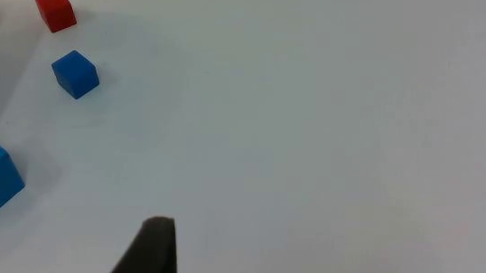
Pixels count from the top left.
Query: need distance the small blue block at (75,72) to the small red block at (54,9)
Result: I'd say 9.5 cm.
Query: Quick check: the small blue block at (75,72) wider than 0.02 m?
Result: Yep.
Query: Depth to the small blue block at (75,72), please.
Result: Somewhere near 50.3 cm.
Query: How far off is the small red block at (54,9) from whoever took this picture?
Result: 56.0 cm.
